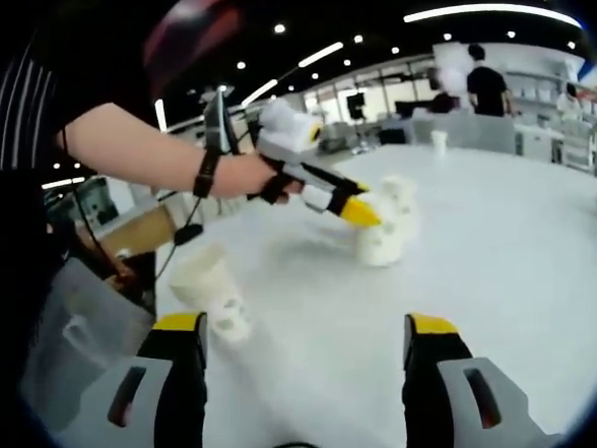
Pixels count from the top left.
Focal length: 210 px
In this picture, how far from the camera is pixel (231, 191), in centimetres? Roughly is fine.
Approximately 27 cm.
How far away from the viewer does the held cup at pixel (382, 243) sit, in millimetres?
Estimated at 261 mm.
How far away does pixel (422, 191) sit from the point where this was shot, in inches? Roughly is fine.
Somewhere near 18 in.
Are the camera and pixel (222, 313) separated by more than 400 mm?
No.
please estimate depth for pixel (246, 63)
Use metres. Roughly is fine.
Somewhere near 3.40 m.
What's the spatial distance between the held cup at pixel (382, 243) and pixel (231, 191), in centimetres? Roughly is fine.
approx 20 cm
